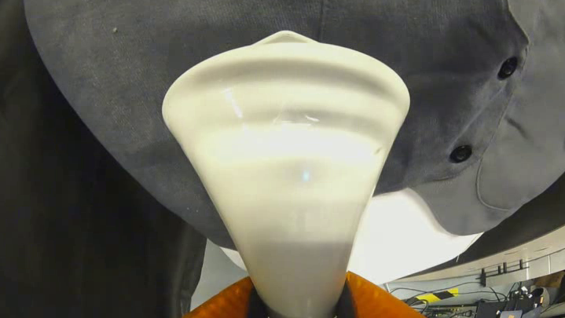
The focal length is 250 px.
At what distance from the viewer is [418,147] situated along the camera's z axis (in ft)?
0.470

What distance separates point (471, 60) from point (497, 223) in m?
0.228

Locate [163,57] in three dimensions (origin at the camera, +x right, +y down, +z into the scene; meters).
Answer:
(-0.060, -0.058, 0.106)

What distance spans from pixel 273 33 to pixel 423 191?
0.180 m

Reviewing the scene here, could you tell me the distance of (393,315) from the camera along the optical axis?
0.263 ft

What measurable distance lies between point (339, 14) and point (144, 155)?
5.58 inches

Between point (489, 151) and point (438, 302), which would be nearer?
point (489, 151)

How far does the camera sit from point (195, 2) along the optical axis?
0.289 feet

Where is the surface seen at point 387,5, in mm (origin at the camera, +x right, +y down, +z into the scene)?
(45, -81, 86)

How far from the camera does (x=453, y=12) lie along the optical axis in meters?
0.081

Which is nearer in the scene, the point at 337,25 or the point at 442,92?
the point at 337,25

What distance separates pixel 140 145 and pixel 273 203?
0.317ft

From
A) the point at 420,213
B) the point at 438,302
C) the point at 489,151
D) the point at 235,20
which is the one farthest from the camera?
the point at 438,302

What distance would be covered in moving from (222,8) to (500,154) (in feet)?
0.739

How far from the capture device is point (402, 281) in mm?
1030

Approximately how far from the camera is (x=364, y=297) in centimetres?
10.1

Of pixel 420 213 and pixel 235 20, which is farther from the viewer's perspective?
pixel 420 213

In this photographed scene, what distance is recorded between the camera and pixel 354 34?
0.099 metres

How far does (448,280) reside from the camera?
0.972m

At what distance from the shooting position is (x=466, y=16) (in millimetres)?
81

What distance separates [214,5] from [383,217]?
8.85 inches

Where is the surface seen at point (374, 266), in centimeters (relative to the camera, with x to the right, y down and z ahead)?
(10.7, 14.6, 25.9)

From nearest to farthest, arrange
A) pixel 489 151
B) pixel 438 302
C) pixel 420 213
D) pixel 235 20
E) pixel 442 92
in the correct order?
pixel 235 20, pixel 442 92, pixel 489 151, pixel 420 213, pixel 438 302
